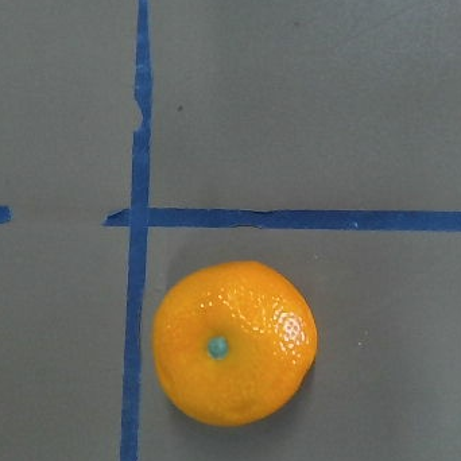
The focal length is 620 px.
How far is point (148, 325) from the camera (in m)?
0.325
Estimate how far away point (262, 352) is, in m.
0.265
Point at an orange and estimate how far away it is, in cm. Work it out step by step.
Location: (235, 334)
Edge pixels: (156, 363), (312, 323)
Span in the image = √((312 − 156)² + (363 − 323)²) = 161 px
Real span ≈ 7.2 cm
Depth = focal length × real span / span in the image = 620 × 7.2 / 161 = 27.7 cm
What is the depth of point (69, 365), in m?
0.330
